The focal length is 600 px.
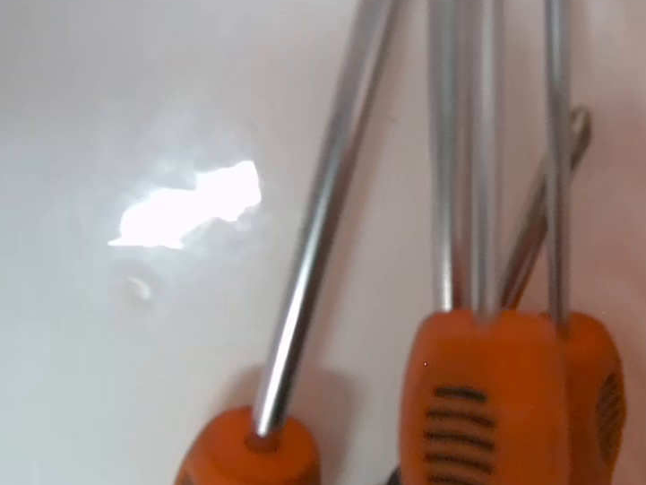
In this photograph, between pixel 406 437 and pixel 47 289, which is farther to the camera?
pixel 47 289

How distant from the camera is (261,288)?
0.098m

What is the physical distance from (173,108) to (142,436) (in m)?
0.051

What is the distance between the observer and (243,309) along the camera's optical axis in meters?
0.100

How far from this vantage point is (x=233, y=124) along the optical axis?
3.55 inches

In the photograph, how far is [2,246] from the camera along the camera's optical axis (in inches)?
4.03

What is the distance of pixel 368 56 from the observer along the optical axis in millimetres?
82

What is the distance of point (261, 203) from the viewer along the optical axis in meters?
0.093

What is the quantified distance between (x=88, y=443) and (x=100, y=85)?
5.5 centimetres

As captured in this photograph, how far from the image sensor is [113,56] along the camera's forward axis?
0.090 m

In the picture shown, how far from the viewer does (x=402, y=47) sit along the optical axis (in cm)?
8.0

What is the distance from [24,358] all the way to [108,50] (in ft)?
0.156

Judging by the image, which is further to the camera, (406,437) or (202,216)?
(202,216)

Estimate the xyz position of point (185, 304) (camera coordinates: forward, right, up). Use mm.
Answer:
(101, -19, -9)

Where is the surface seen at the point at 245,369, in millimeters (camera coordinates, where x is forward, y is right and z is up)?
(103, -11, -20)

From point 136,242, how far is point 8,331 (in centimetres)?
2.5

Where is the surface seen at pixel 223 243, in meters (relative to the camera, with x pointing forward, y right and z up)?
(0.097, -0.013, -0.001)

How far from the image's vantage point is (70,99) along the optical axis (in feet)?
0.304

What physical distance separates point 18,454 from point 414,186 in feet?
0.259
